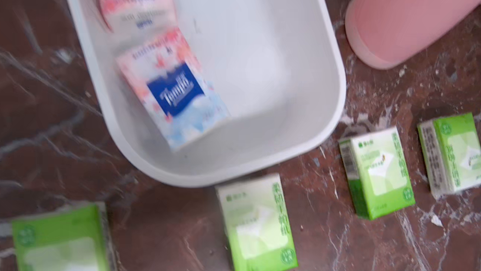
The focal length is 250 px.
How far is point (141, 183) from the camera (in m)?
0.205
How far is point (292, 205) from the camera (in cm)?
23.9
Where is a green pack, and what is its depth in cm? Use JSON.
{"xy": [254, 207], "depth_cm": 19.8}
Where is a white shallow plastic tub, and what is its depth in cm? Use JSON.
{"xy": [254, 18], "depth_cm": 23.6}
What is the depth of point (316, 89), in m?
0.207
